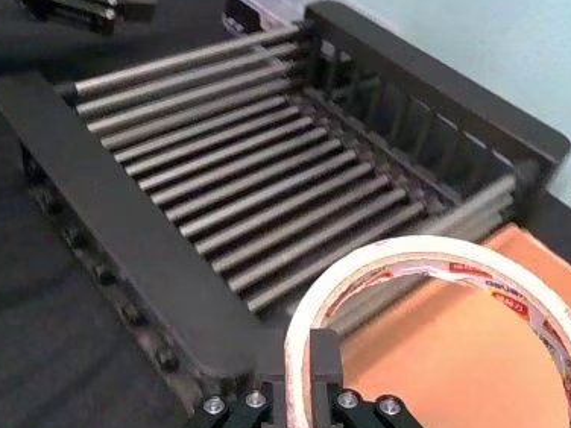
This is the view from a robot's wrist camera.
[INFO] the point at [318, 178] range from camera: 0.427 meters
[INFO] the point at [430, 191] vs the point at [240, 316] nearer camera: the point at [240, 316]
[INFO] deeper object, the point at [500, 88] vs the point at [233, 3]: the point at [233, 3]
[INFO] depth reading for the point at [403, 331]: 0.332 meters
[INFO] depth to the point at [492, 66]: 0.462 meters
